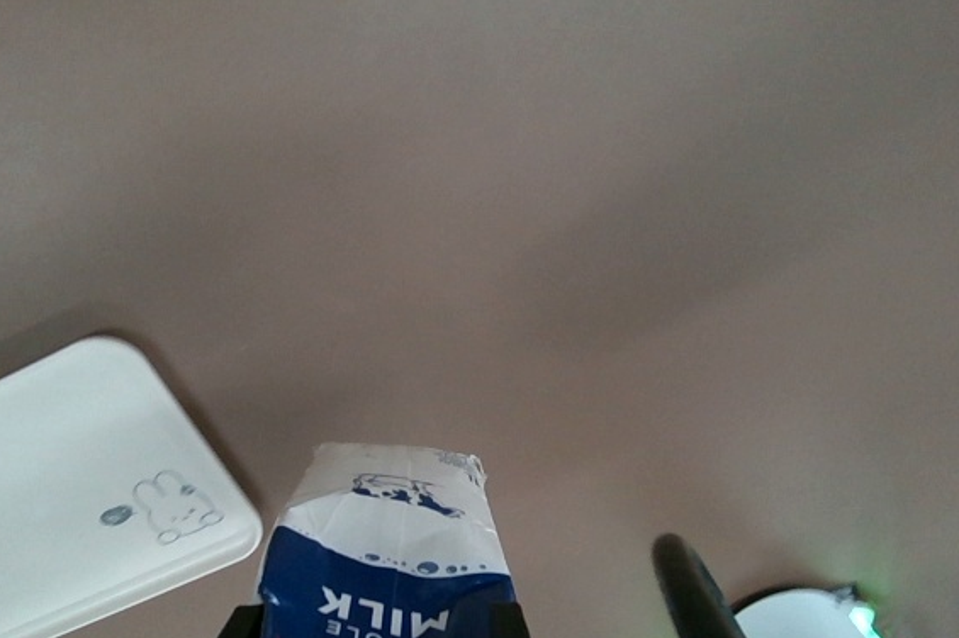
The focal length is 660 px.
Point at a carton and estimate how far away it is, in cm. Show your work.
Pixel: (382, 637)
Edges: (264, 617), (490, 634)
Size in the image = sqrt((490 - 264)^2 + (634 - 617)^2) = 227 px
Real size: about 4.7 cm
Distance = focal length * real size / size in the image = 660 * 4.7 / 227 = 13.7 cm
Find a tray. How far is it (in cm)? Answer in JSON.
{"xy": [26, 526], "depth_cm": 51.8}
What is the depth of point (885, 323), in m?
0.514
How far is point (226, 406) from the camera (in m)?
0.489
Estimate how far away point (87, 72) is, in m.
0.379
